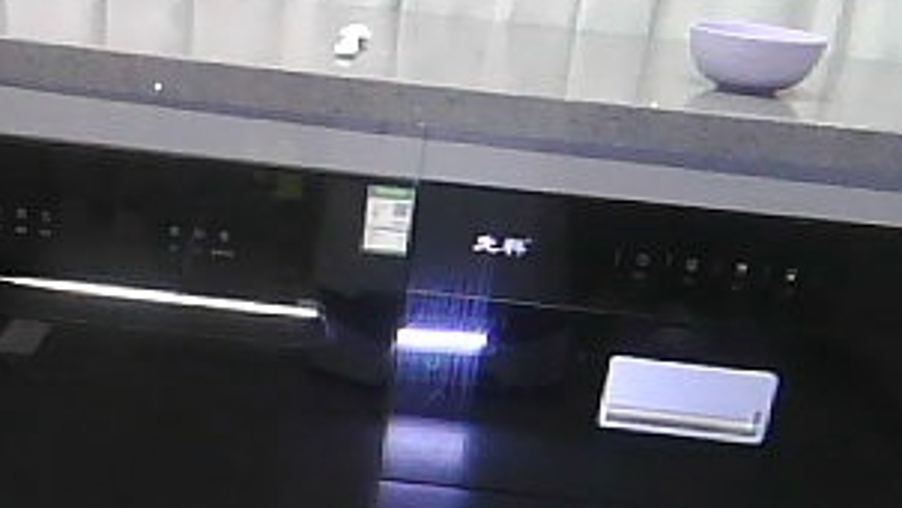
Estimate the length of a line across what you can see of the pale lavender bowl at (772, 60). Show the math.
Physical size ≈ 11.7 cm
Opposite edges: (692, 53), (817, 65)
Apparent size = √((817 − 692)² + (65 − 53)²) = 126 px
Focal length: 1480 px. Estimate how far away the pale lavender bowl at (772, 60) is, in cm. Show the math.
Distance = focal length × physical size ÷ apparent size = 1480 × 11.7 ÷ 126 = 137.4 cm
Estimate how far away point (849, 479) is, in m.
1.491
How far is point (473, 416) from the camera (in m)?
1.494
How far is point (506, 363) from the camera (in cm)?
146.8
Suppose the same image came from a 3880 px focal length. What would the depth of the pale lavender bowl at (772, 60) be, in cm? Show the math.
Distance = focal length × physical size ÷ apparent size = 3880 × 11.7 ÷ 126 = 360.3 cm
